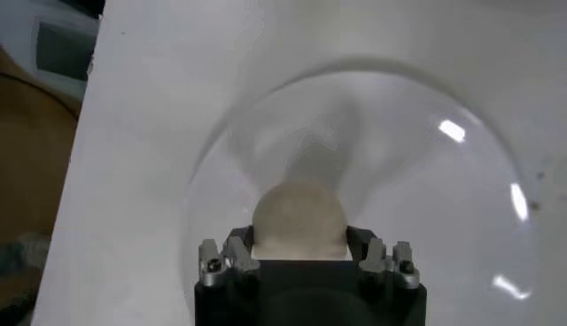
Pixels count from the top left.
### Is the separation between the spot at <266, 75> and the camera under 0.1 meters?
No

### Give me the direct distance from the spot at <266, 75> to the spot at <32, 114>. Give it in meters. A rough figure will do. Tell me briefly.
About 1.02 meters.

### which one closer to camera, the spot at <40, 86> or the spot at <434, 178>? Answer in a sentence.
It looks like the spot at <434, 178> is nearer.

